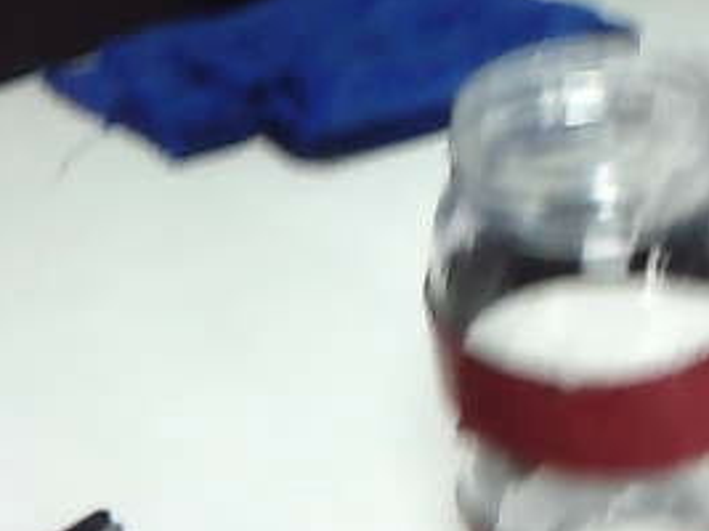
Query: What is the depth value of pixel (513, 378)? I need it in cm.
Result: approximately 19 centimetres
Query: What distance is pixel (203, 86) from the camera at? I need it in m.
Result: approximately 0.54 metres
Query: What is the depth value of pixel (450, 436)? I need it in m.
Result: approximately 0.33 metres
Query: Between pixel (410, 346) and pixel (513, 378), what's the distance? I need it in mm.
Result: approximately 181 millimetres
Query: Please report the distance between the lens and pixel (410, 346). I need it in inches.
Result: approximately 15 inches
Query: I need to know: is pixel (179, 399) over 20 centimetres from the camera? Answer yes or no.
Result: yes
